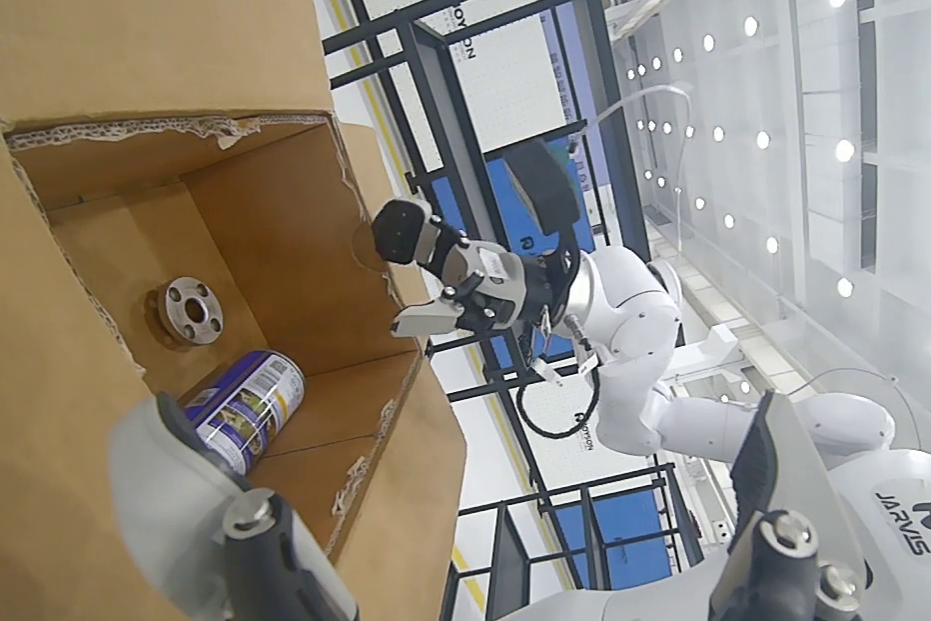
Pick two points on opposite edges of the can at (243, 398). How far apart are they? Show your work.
True size ≈ 6.3 cm
Edge pixels: (218, 374), (278, 430)
Size in pixels = √((278 - 218)² + (430 - 374)²) = 82 px
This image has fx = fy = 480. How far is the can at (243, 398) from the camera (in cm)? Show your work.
Depth = focal length × true size / size in pixels = 480 × 6.3 / 82 = 36.9 cm
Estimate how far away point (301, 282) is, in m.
0.46
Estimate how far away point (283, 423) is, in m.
0.39
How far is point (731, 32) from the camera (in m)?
5.20
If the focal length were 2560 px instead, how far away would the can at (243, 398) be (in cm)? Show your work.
Depth = focal length × true size / size in pixels = 2560 × 6.3 / 82 = 196.7 cm
